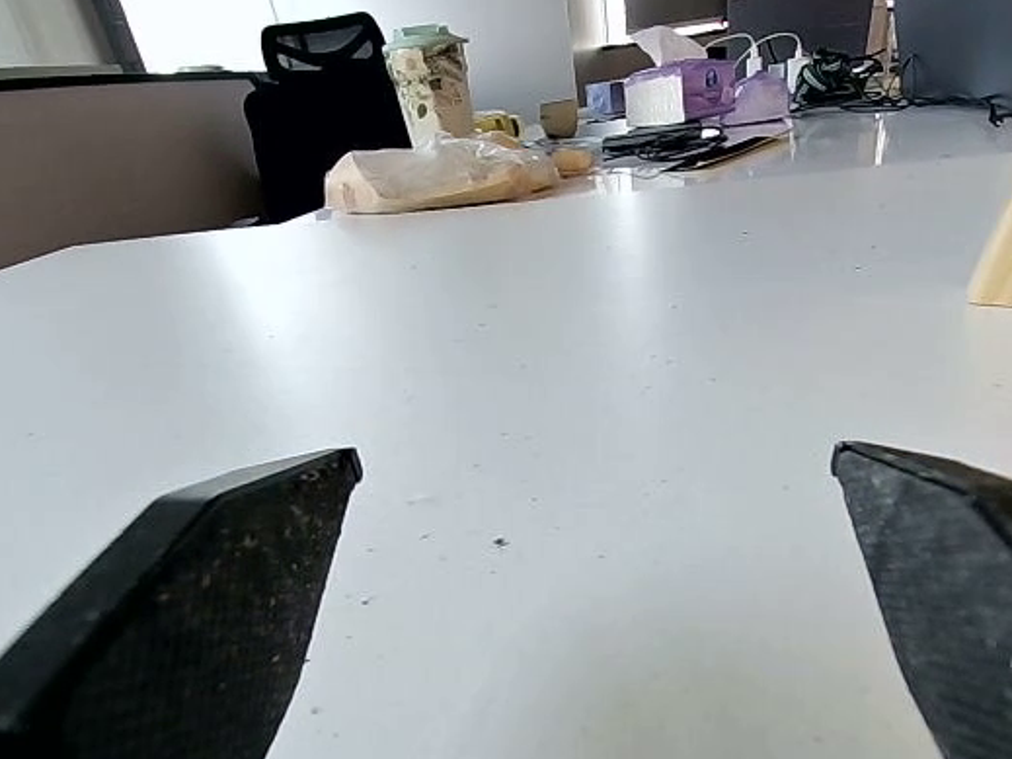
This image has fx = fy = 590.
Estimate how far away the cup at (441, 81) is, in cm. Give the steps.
Actual size ~ 7.6 cm
Endpoints: (395, 87), (467, 79)
Size in the image = sqrt((467 - 395)**2 + (87 - 79)**2) = 72 px
Depth = focal length * actual size / size in the image = 590 * 7.6 / 72 = 62.3 cm
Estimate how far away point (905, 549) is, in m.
0.078
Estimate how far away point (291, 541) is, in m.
0.081
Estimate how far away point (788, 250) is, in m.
0.303
